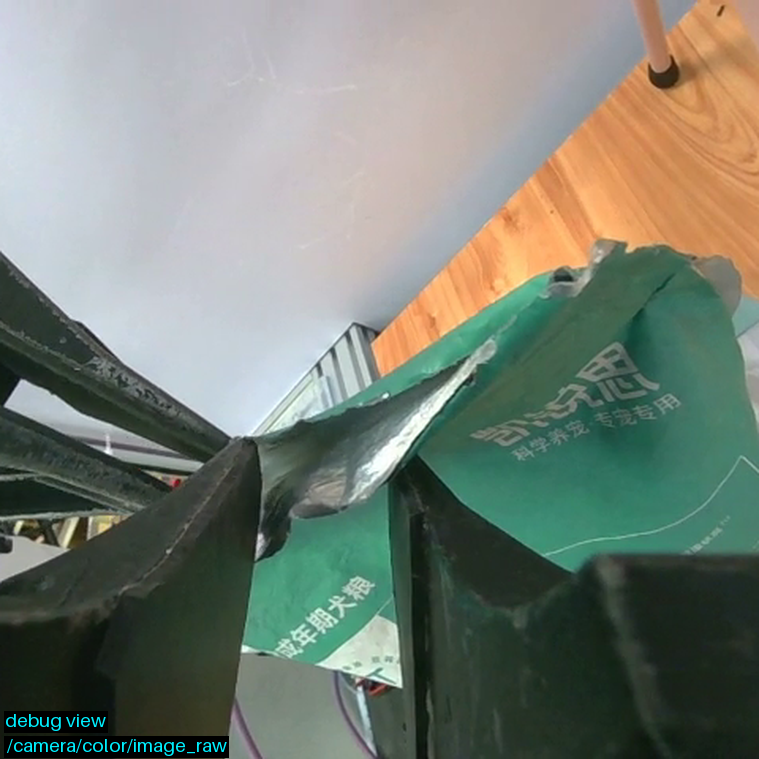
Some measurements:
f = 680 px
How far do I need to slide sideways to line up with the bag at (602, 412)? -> 2.4 inches to the right
